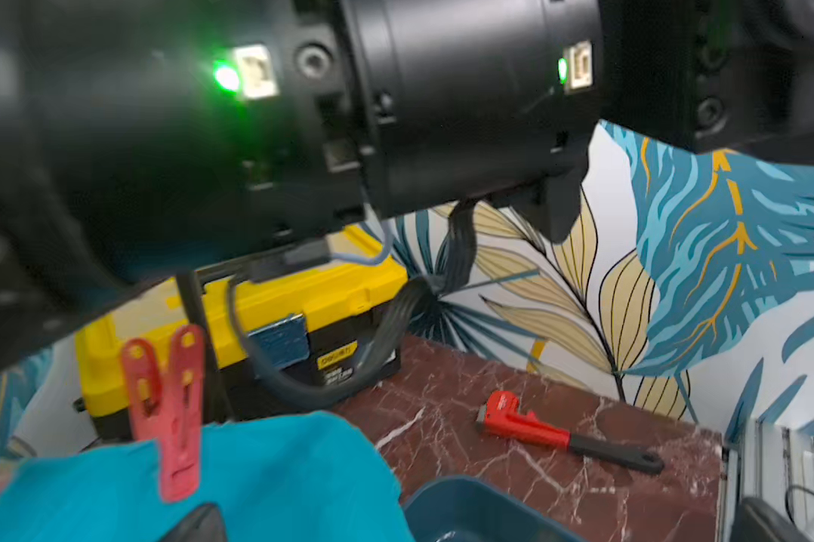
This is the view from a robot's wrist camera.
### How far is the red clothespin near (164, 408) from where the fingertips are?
13.8 centimeters.

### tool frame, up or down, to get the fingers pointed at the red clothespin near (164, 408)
Down.

